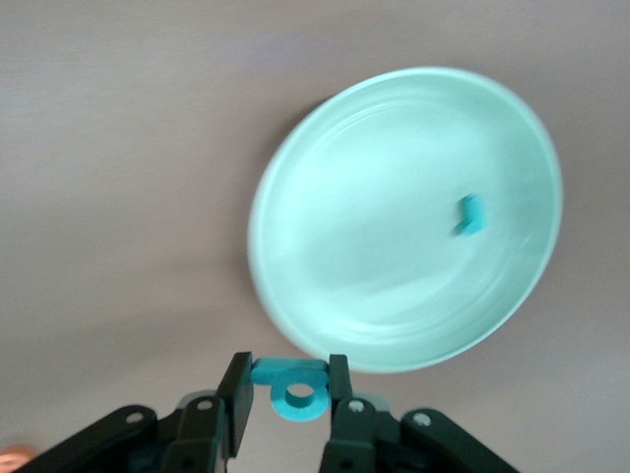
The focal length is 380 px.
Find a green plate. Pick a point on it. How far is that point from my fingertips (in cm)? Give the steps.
Where the fingertips would meet: pixel (292, 376), depth ~ 16.4 cm
Green plate: pixel (403, 218), depth ~ 25.6 cm
Ahead = object depth - fingertip depth = 25.6 - 16.4 = 9.2 cm
Right of the fingertips ~ 6.8 cm
Down from the fingertips ~ -7.3 cm
Straight-line distance = sqrt(ahead**2 + right**2 + down**2) = sqrt(9.2**2 + 6.8**2 + (-7.3)**2) = 13.6 cm
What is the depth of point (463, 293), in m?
0.281
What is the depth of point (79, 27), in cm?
19.8
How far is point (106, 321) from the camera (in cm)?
25.8
